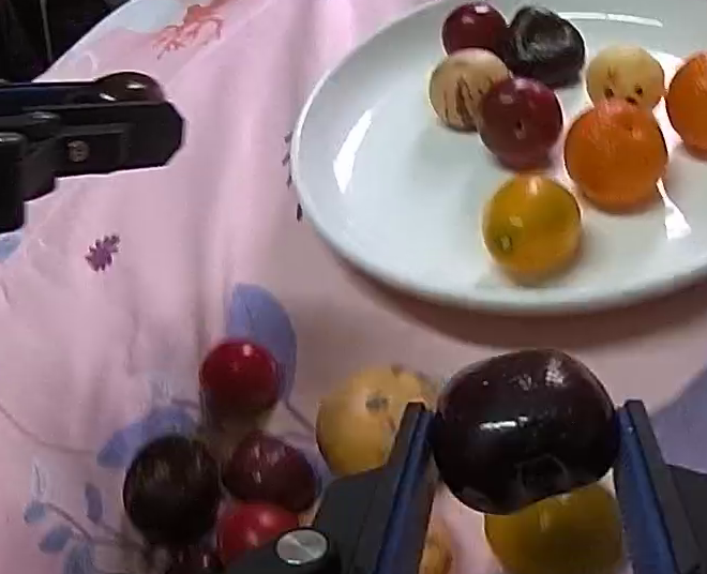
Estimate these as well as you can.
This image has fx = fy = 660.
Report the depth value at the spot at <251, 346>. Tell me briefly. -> It's 10.2 inches away.
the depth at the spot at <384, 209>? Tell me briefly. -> Around 12.1 inches.
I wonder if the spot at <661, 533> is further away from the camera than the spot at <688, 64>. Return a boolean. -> False
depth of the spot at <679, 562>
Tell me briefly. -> Depth: 2.6 inches.
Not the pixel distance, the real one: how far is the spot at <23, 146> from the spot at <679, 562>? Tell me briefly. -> roughly 5.3 inches
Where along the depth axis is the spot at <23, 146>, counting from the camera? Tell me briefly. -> Looks like 4.8 inches.
